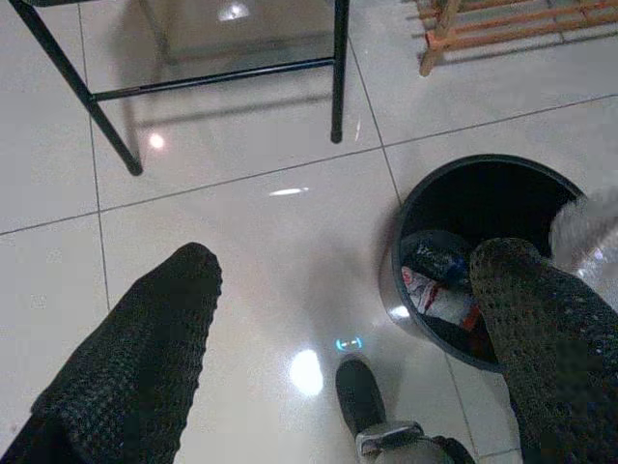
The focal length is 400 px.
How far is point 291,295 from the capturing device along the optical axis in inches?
26.29

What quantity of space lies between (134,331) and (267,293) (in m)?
0.614

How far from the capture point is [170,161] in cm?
71.7

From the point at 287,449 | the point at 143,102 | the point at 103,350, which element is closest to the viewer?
the point at 103,350

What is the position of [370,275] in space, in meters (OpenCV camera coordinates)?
(0.098, 0.075, 0.670)

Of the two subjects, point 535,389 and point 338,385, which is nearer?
point 535,389

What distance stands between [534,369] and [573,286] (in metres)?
0.018

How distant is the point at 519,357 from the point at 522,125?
0.777 metres

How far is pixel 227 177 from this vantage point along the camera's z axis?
2.333 ft

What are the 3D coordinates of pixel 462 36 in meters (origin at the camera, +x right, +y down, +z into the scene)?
(0.286, -0.372, 0.745)

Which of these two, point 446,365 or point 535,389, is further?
point 446,365

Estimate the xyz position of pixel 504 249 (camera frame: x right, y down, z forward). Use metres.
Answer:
(0.045, 0.004, 0.093)

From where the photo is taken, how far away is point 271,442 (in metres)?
0.617

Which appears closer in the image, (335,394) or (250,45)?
(335,394)

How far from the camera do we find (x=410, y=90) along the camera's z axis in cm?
74.7

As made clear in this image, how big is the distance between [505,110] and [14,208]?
91.5 cm

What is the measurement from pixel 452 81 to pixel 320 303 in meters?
0.490

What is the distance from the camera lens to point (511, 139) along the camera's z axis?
2.386 feet

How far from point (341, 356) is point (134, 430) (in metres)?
0.614

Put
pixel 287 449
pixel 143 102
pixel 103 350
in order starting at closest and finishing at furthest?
1. pixel 103 350
2. pixel 287 449
3. pixel 143 102

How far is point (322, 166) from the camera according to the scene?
0.717 m

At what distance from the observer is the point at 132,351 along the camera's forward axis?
0.062m

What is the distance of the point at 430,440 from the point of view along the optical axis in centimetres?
33.0
